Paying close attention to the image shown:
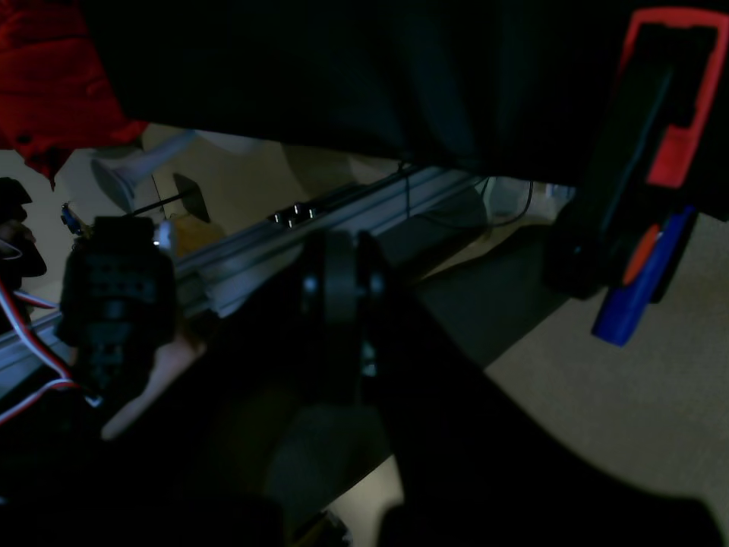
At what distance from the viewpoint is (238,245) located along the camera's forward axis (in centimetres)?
44.6

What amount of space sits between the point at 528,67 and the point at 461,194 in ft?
1.605

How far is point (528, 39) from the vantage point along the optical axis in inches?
6.32

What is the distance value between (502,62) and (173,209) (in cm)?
330.6

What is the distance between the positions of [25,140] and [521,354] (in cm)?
133.8

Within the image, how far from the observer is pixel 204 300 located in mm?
418

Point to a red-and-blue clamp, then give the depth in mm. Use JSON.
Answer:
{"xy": [663, 175], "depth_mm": 145}

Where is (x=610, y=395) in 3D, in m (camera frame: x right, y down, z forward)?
(0.612, 0.305, 1.067)

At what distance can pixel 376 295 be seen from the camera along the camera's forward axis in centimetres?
8.7

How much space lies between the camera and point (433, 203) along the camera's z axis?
1.985 feet

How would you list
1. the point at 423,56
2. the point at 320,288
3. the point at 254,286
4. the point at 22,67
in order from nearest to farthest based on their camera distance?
the point at 320,288, the point at 423,56, the point at 254,286, the point at 22,67

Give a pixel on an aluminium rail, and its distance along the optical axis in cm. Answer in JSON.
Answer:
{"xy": [268, 247], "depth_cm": 45.5}

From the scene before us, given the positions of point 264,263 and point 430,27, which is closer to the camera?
point 430,27

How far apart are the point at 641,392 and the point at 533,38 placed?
3.592 feet

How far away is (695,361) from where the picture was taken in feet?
2.972

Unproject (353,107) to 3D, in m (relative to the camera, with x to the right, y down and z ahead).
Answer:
(-0.007, -0.096, 0.241)

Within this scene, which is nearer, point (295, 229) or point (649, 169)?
point (649, 169)

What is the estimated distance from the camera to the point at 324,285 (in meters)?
0.088

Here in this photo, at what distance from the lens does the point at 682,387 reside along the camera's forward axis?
3.087ft
